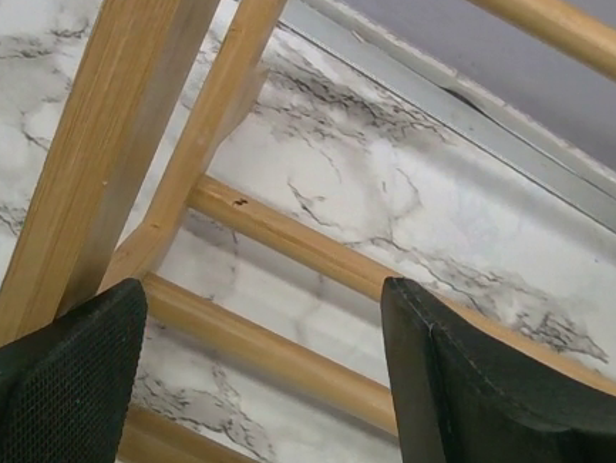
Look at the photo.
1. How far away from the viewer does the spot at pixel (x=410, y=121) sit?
33.6 cm
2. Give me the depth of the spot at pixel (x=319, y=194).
30.6 cm
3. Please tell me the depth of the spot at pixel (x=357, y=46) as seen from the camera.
34.8 cm
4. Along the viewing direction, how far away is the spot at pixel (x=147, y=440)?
15.2 cm
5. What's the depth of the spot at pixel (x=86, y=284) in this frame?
12.1 cm
